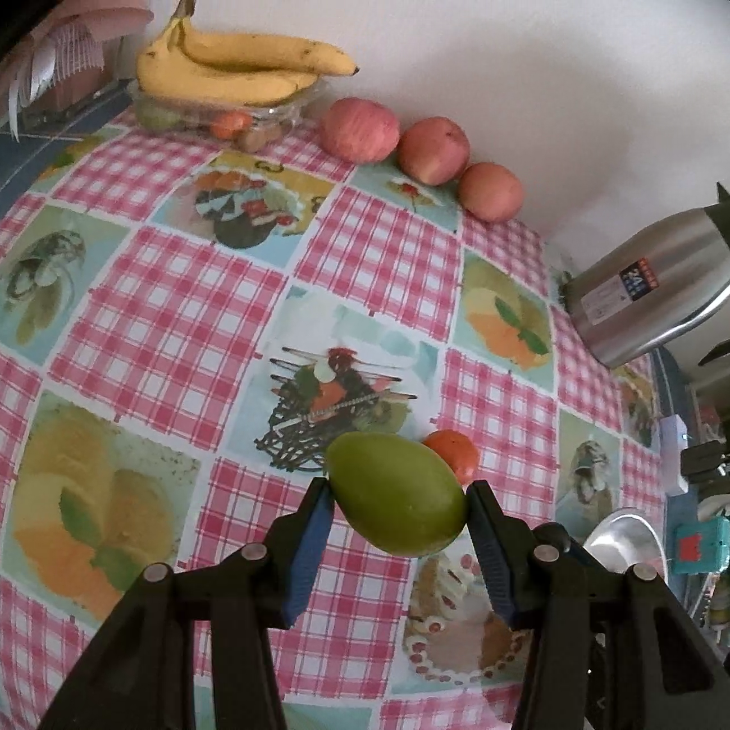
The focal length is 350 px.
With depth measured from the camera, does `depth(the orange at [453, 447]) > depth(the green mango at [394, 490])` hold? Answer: yes
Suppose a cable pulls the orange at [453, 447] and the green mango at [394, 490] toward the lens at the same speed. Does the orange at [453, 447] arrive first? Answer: no
